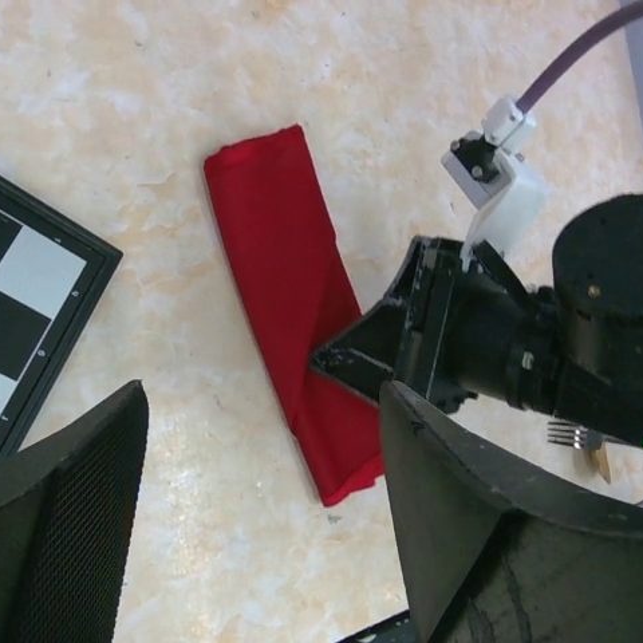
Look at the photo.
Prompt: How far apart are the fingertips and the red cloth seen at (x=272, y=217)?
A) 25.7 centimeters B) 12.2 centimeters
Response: A

